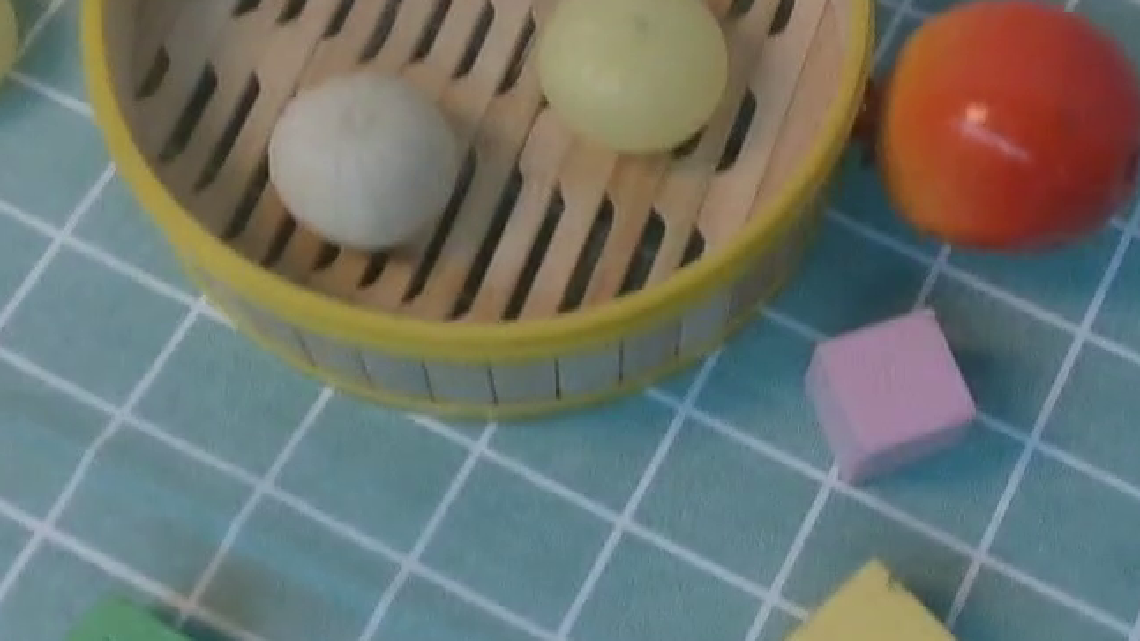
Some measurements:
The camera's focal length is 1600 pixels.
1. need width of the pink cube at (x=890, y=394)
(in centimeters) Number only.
4.2
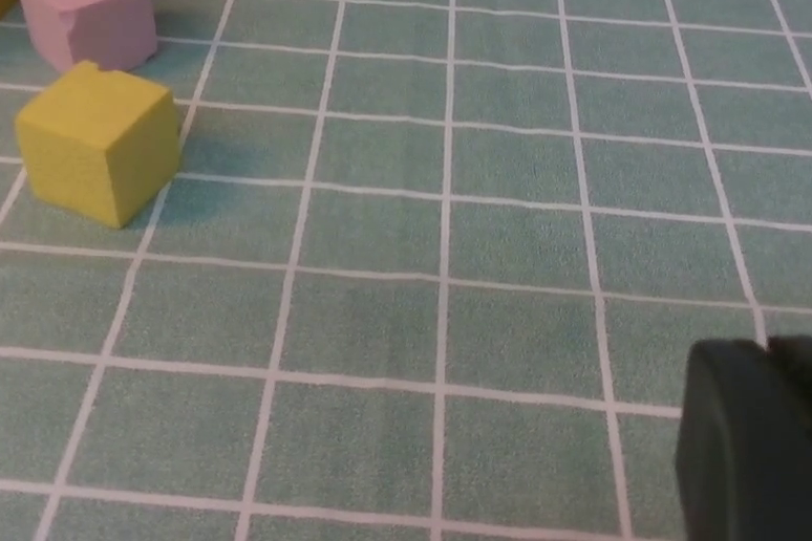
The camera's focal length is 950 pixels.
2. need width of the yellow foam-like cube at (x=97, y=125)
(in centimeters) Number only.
5.4
